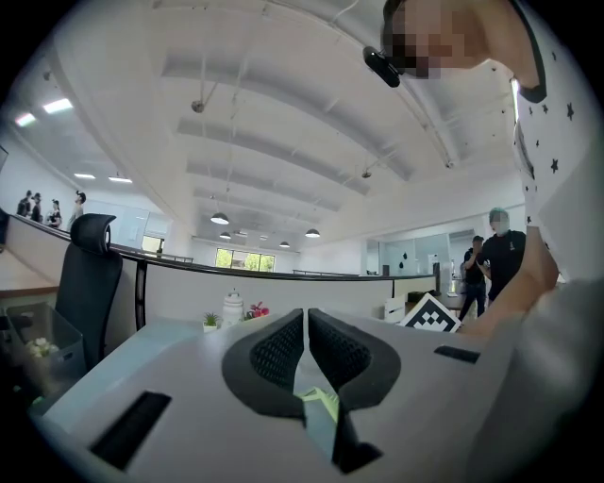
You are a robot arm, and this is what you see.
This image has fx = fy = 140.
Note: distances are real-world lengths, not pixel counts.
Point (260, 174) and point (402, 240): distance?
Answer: 5.44 meters
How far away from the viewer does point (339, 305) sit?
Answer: 0.87 meters
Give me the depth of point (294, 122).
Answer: 2.27 meters
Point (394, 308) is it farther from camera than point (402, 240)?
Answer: No
